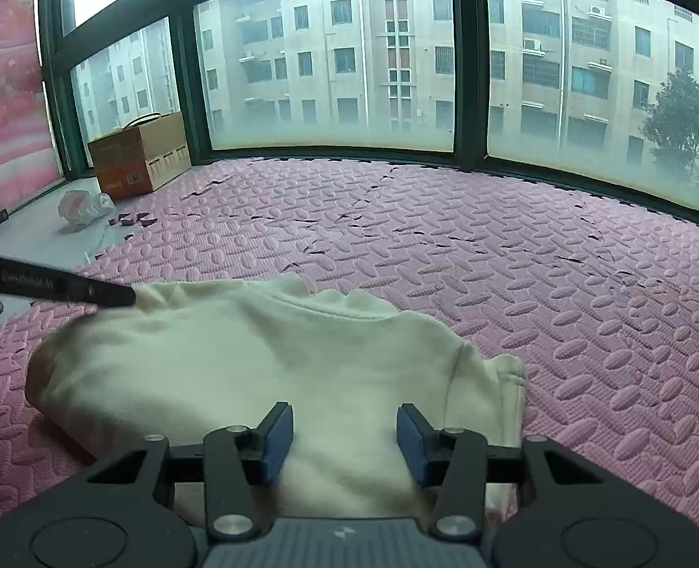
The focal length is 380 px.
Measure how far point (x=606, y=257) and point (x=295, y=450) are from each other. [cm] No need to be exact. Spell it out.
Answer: thirty-seven centimetres
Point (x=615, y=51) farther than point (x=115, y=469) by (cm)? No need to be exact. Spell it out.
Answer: thirty-five centimetres
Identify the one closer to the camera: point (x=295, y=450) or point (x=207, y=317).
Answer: point (x=295, y=450)
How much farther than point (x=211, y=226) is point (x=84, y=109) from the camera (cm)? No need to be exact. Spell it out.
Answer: forty-eight centimetres
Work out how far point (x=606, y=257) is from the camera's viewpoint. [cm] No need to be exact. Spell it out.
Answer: thirty-four centimetres
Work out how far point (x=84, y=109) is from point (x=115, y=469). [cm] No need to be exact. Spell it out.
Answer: one hundred thirty-three centimetres
